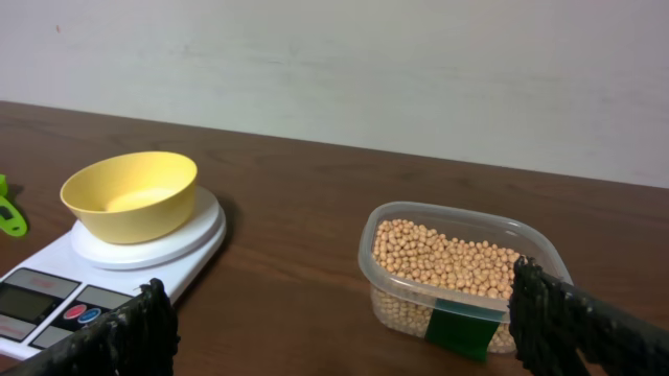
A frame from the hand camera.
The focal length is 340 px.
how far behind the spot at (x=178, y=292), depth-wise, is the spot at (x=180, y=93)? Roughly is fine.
367 millimetres
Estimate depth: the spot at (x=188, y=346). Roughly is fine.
269 millimetres
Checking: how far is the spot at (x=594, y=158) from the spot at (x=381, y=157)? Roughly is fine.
345 millimetres
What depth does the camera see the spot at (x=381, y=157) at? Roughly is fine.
591 millimetres
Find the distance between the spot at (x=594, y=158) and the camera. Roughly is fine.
547 millimetres
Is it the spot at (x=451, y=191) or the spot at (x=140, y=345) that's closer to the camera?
the spot at (x=140, y=345)
